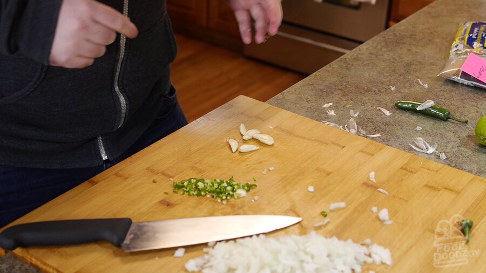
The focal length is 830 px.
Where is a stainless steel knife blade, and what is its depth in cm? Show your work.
Pixel: (199, 231)
Opposite edges: (125, 239), (301, 219)
Apparent size = √((301 - 125)² + (239 - 219)²) = 177 px
True size ≈ 19.5 cm
Distance = focal length · true size / apparent size = 830 · 19.5 / 177 = 91.4 cm
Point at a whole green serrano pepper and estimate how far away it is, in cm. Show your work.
Pixel: (428, 110)
Opposite edges: (395, 102), (467, 120)
Apparent size = √((467 - 395)² + (120 - 102)²) = 74 px
True size ≈ 10.0 cm
Distance = focal length · true size / apparent size = 830 · 10.0 / 74 = 112.2 cm
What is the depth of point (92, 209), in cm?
95.5
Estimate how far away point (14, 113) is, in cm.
103.4
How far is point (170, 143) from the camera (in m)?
1.056
